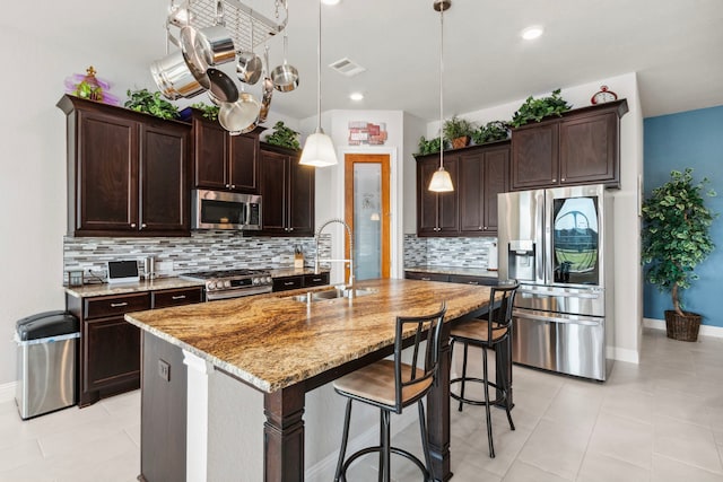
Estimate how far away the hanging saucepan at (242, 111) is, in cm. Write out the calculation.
Edge pixels: (218, 113), (260, 113)
Real size: about 21.9 cm
Size in the image = 260 - 218 = 42 px
Focal length: about 360 px
Depth = focal length * real size / size in the image = 360 * 21.9 / 42 = 187.7 cm
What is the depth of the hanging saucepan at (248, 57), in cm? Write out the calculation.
Edge pixels: (252, 19), (246, 84)
Real size: about 34.0 cm
Size in the image = sqrt((252 - 246)^2 + (84 - 19)^2) = 65 px
Depth = focal length * real size / size in the image = 360 * 34.0 / 65 = 188.3 cm
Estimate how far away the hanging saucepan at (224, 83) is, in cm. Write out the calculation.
Edge pixels: (219, 69), (219, 103)
Real size: about 15.3 cm
Size in the image = 103 - 69 = 34 px
Depth = focal length * real size / size in the image = 360 * 15.3 / 34 = 162.0 cm
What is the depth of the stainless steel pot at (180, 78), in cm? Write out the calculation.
Edge pixels: (158, 90), (206, 68)
Real size: about 21.6 cm
Size in the image = sqrt((206 - 158)^2 + (90 - 68)^2) = 53 px
Depth = focal length * real size / size in the image = 360 * 21.6 / 53 = 146.7 cm
